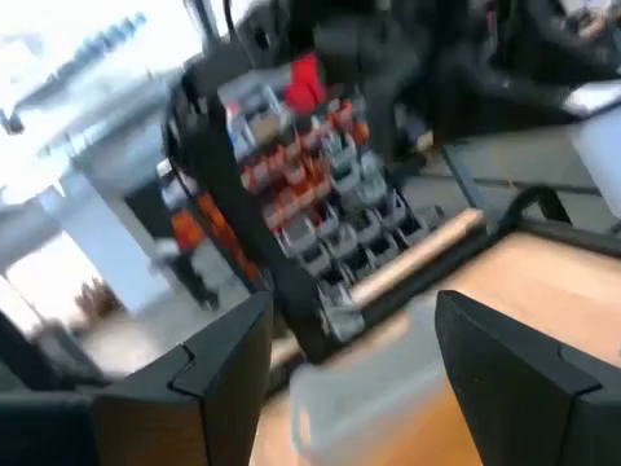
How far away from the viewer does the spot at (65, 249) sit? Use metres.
Approx. 4.221 metres
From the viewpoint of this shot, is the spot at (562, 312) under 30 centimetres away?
No
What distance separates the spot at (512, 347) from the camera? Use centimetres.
Approx. 7.2 centimetres
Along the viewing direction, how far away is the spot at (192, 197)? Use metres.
Approx. 2.521 metres
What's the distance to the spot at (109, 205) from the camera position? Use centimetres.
Approx. 418.9 centimetres
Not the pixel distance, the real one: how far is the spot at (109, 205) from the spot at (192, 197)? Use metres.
Approx. 2.121 metres
